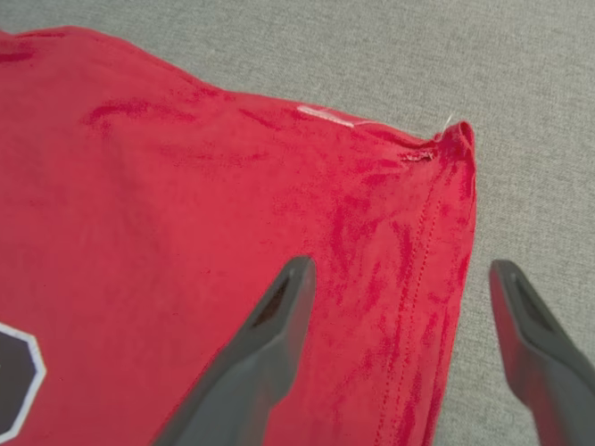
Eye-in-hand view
Operator: farther from camera: the surface at (281, 87) or the surface at (380, 289)?
Robot: surface at (281, 87)
Operator: How far away from the viewer does the hem at pixel (441, 268) sit, in m? A rough figure will do. Number only.
Robot: 0.16
Operator: ok so the surface at (152, 184) and the surface at (568, 19), which one is further away from the camera in this shot
Robot: surface at (568, 19)
Operator: Is the surface at (420, 232) nearer than 0.3 metres to the camera or not?
Robot: yes
Operator: If I'm looking through this camera, how far away is the surface at (450, 263), in m? A rough figure will do. Number only.
Robot: 0.16
